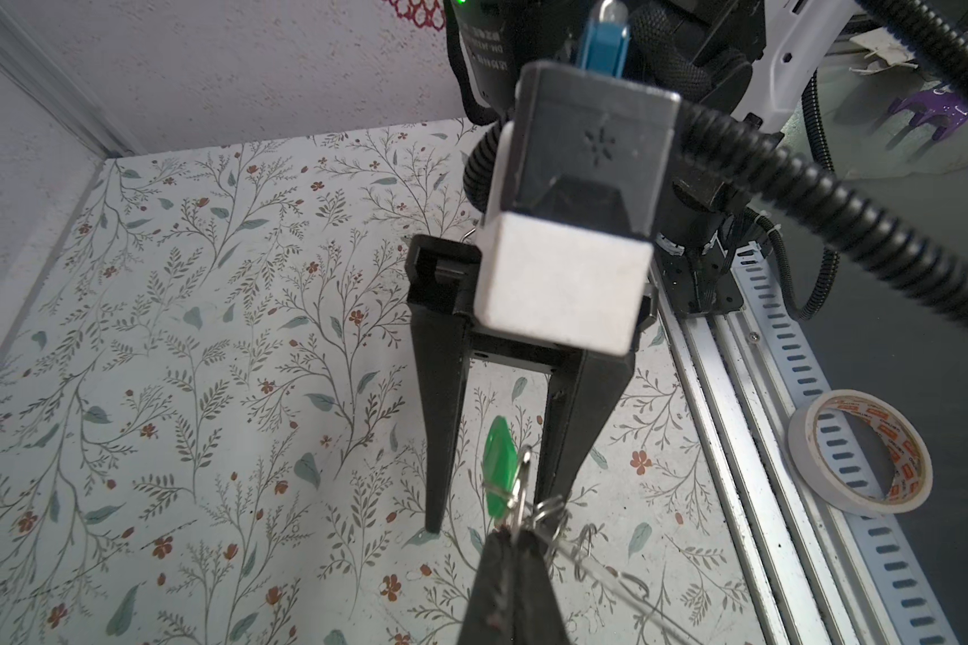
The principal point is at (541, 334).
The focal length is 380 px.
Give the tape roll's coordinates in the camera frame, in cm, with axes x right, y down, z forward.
[31.6, 11.3, 29.9]
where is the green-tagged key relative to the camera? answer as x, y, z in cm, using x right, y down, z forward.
[-0.3, 3.2, 11.1]
